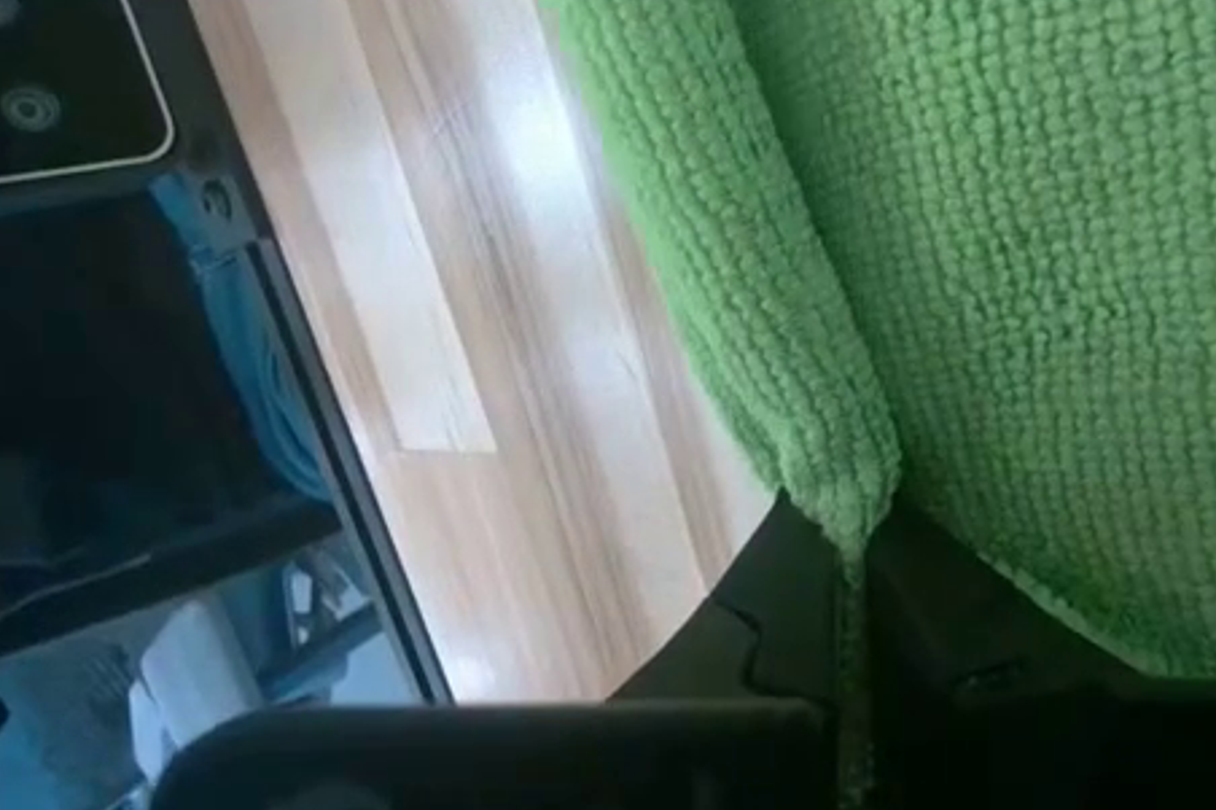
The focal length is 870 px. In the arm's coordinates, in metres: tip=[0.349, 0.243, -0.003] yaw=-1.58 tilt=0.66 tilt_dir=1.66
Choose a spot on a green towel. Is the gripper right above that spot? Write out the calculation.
Green towel: at (1098, 152)
Going straight down, the gripper lands at: (829, 508)
Offset right in the picture ≈ 0.025 m
Offset up in the picture ≈ 0.047 m
Picture right, in the arm's axes = (cos(yaw), sin(yaw)) = (cos(-1.58), sin(-1.58)) = (-0.009, -1.000)
Picture up, in the arm's axes = (-sin(yaw), cos(yaw)) = (1.000, -0.009)
Move = offset right · picture right + offset up · picture up = 0.025 · (-0.009, -1.000) + 0.047 · (1.000, -0.009) = (0.047, -0.025) m
Target = tip + move = (0.349, 0.243) + (0.047, -0.025) = (0.396, 0.218) m
Length of the move = √(0.047² + (-0.025)²) = 0.053 m
Lined up (within 0.02 m)? 0.053 ≥ 0.02, so no
